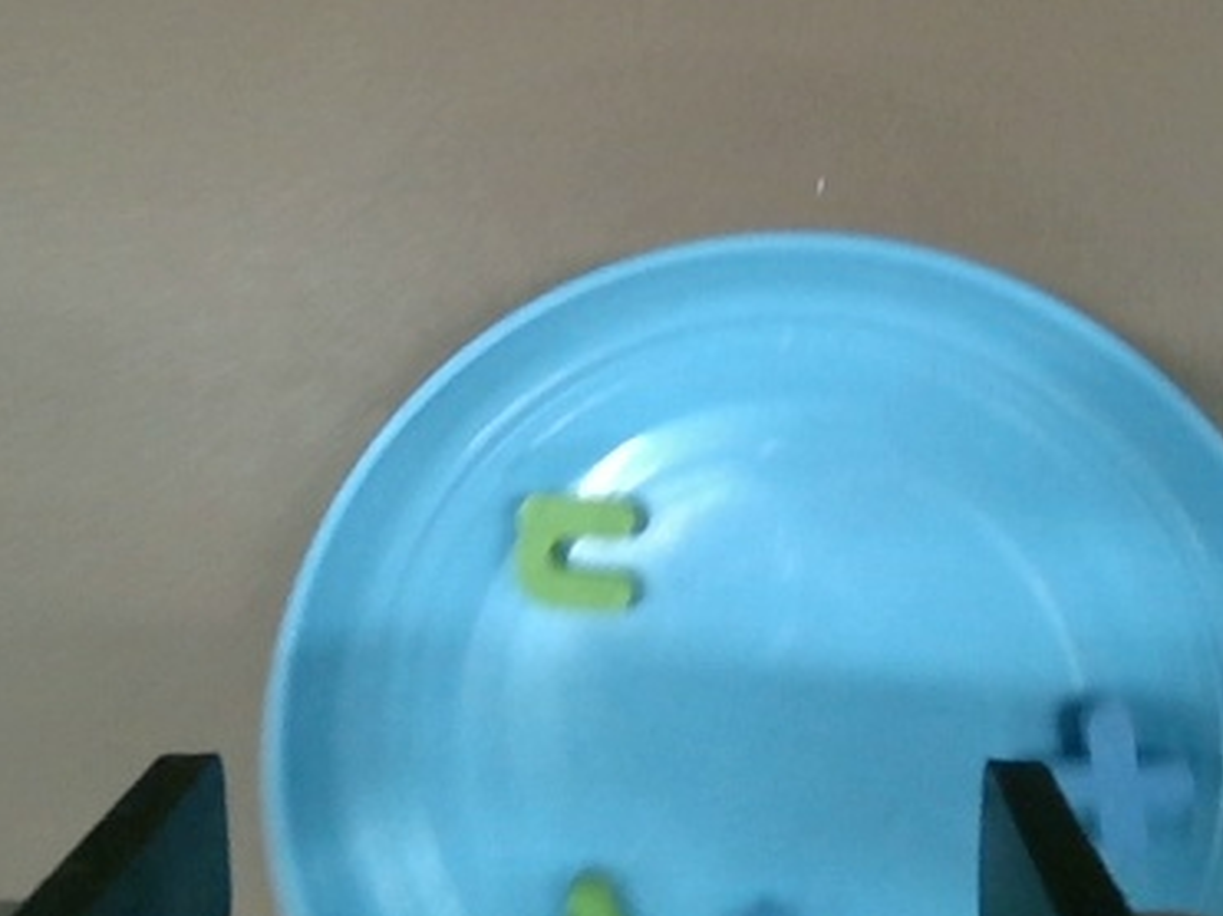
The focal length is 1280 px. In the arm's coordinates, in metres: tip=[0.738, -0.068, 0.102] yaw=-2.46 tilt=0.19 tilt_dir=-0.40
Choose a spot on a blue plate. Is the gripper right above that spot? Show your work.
Blue plate: pixel (947, 528)
Going straight down, the gripper lands at: (676, 689)
Offset right in the picture ≈ 0.055 m
Offset up in the picture ≈ 0.031 m
Picture right, in the arm's axes = (cos(yaw), sin(yaw)) = (cos(-2.46), sin(-2.46)) = (-0.777, -0.630)
Picture up, in the arm's axes = (-sin(yaw), cos(yaw)) = (0.630, -0.777)
Move = offset right · picture right + offset up · picture up = 0.055 · (-0.777, -0.630) + 0.031 · (0.630, -0.777) = (-0.023, -0.059) m
Target = tip + move = (0.738, -0.068) + (-0.023, -0.059) = (0.715, -0.127) m
Distance to move = √((-0.023)² + (-0.059)²) = 0.063 m
Lined up (within 0.02 m)? 0.063 ≥ 0.02, so no
